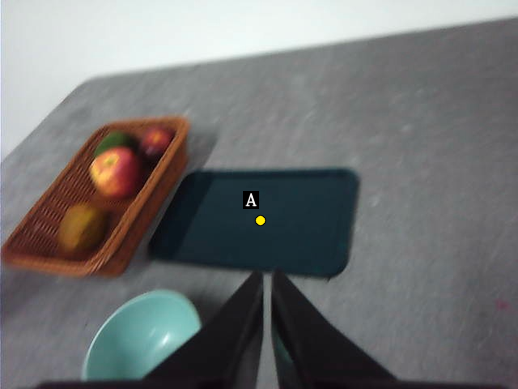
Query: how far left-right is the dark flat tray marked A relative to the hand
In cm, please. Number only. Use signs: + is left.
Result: +0.7
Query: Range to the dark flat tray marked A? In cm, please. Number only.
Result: 47.1
